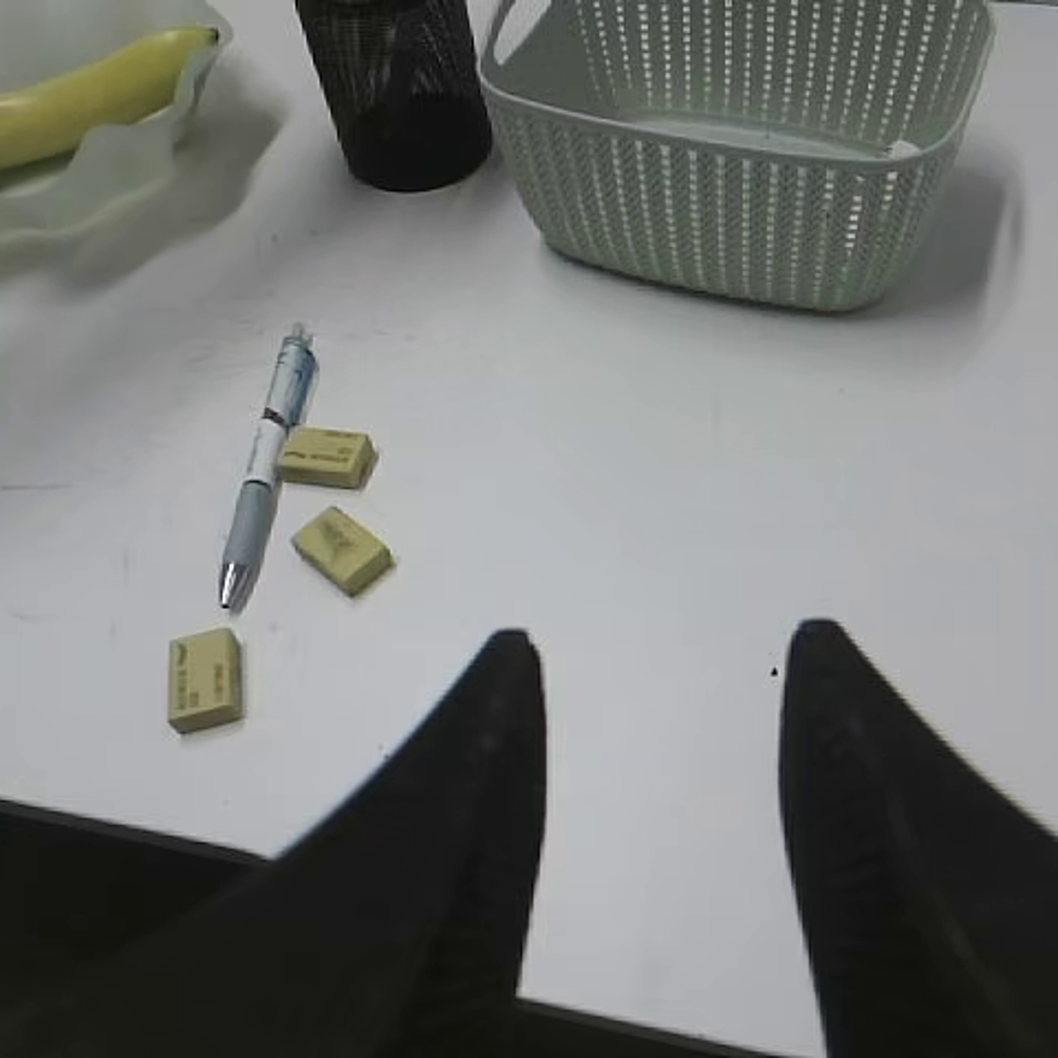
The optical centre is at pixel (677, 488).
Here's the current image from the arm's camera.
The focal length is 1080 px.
Determine the 3D coordinates of the eraser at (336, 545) in the camera frame, defined as x right, y down, z forward, and express them in mm.
(-125, 21, 397)
